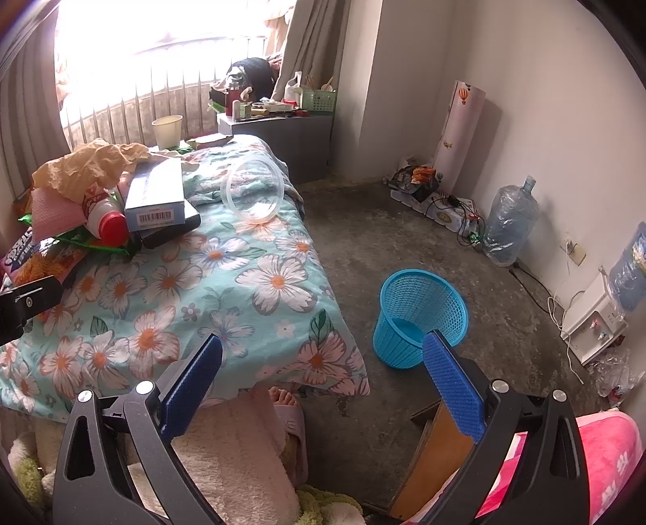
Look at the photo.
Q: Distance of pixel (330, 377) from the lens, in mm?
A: 225 mm
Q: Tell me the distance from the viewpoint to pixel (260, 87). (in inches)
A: 49.0 in
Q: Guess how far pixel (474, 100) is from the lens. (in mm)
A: 898 mm
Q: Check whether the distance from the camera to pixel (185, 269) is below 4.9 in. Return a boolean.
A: False
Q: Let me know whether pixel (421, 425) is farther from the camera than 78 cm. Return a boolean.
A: False
